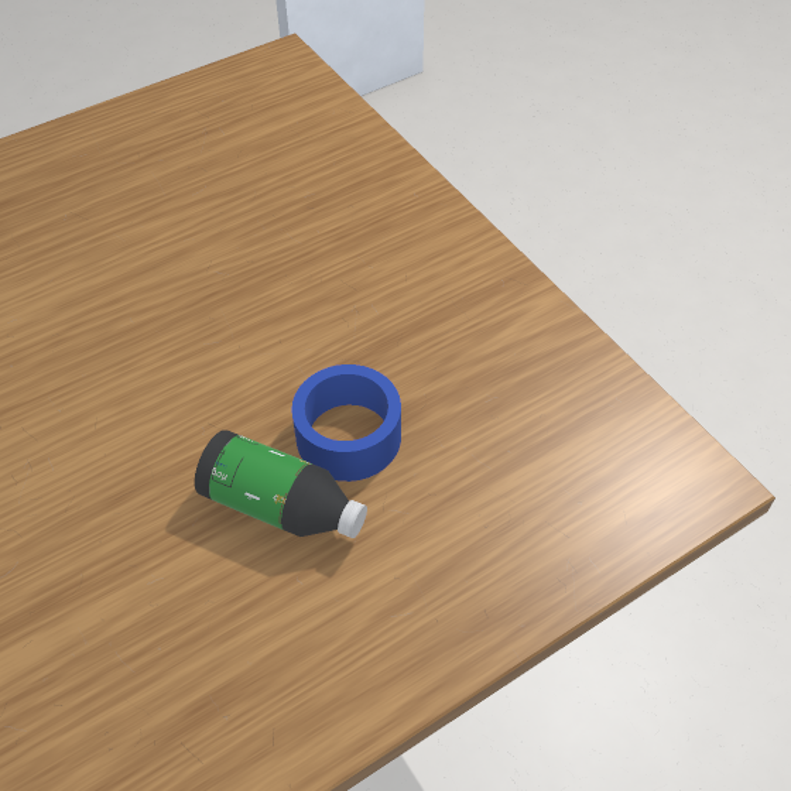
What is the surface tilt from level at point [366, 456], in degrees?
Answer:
90
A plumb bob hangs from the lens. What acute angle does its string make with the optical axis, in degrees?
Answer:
37
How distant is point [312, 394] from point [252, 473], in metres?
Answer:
0.112
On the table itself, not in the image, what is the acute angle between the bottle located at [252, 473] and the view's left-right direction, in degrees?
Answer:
25
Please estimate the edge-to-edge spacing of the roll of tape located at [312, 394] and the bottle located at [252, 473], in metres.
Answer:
0.013
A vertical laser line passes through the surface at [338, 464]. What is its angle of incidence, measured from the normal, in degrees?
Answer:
90
